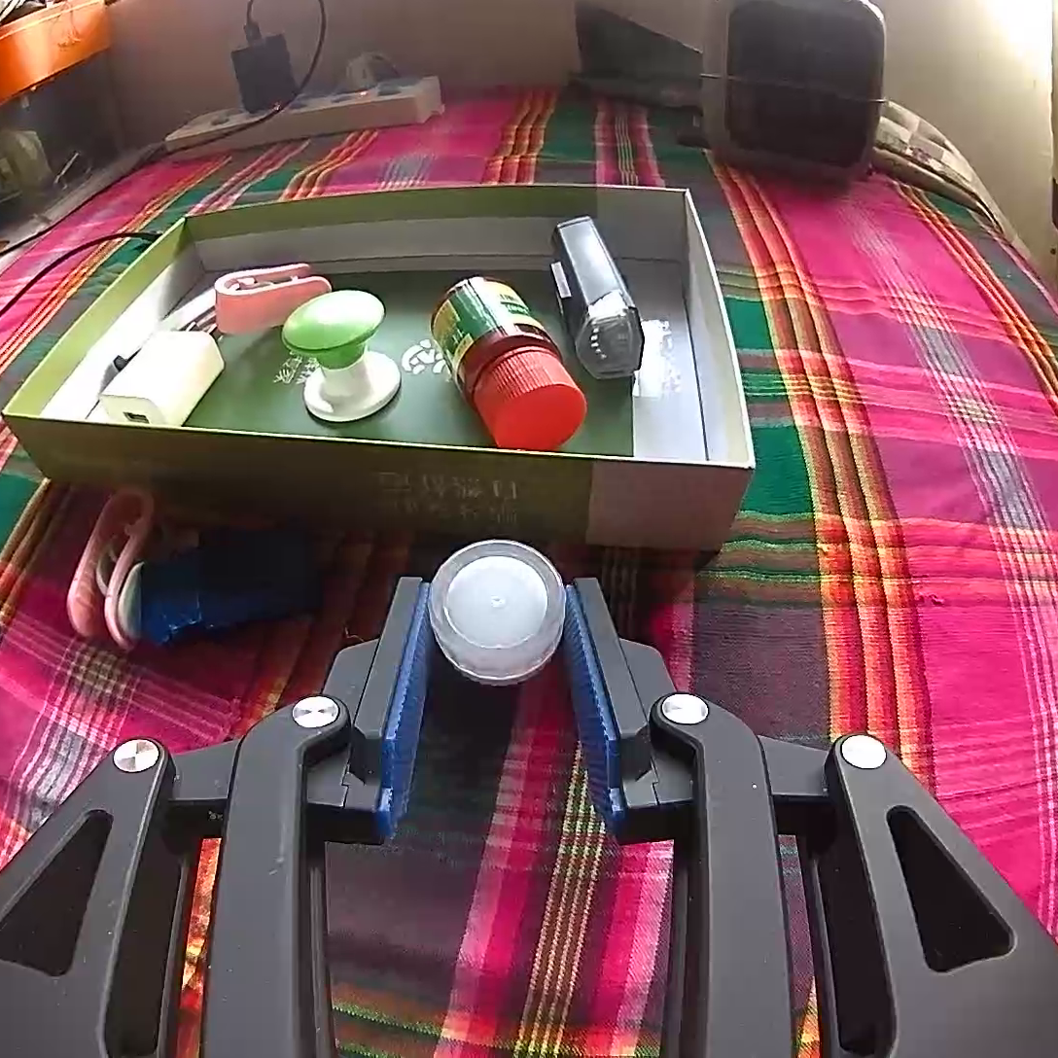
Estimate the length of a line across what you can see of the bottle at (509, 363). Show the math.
Real span ≈ 2.9 cm
Endpoints: (464, 393), (550, 337)
Apparent span = √((550 − 464)² + (393 − 337)²) = 103 px
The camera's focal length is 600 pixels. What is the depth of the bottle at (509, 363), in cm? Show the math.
Depth = focal length × real span ÷ apparent span = 600 × 2.9 ÷ 103 = 16.9 cm
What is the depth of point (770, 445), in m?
0.174
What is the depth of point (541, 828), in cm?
10.9
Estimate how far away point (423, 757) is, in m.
0.122
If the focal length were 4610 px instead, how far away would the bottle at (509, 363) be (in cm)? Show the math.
Depth = focal length × real span ÷ apparent span = 4610 × 2.9 ÷ 103 = 129.8 cm
